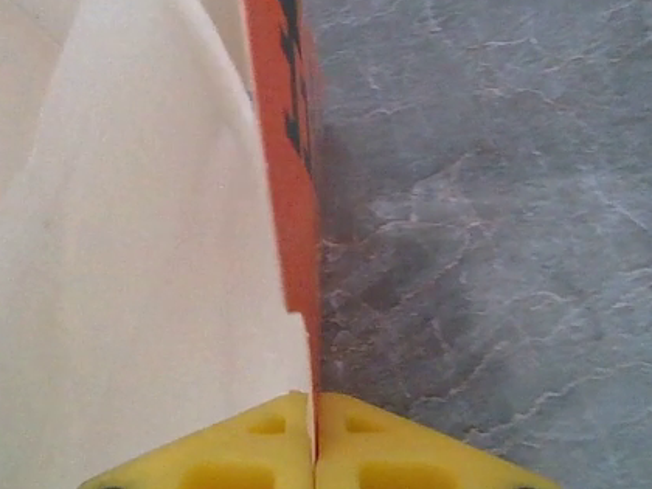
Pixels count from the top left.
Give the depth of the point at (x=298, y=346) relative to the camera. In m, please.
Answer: ~0.160 m.
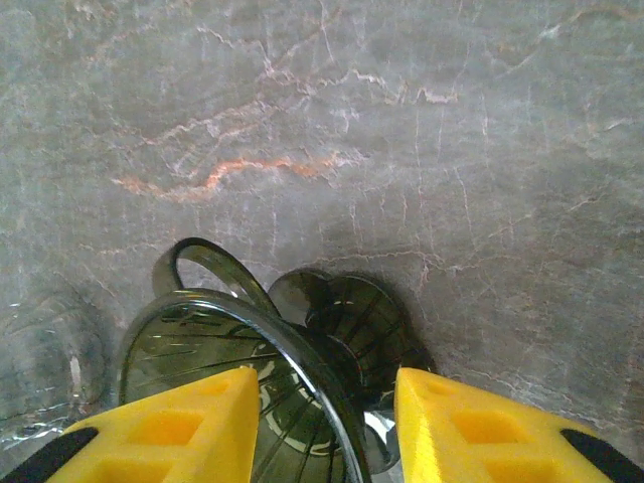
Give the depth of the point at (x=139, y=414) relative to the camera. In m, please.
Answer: ~0.068 m.
